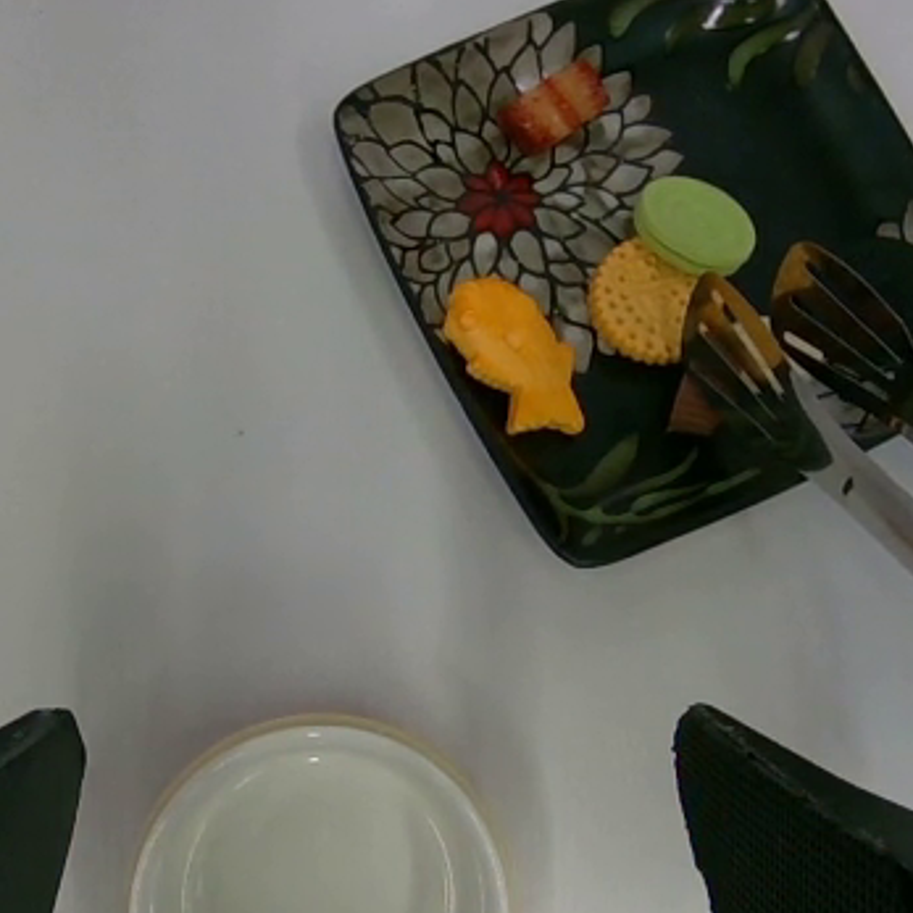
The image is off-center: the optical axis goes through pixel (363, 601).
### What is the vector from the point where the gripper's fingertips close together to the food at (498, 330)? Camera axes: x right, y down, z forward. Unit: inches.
[1.7, -4.3, 7.6]

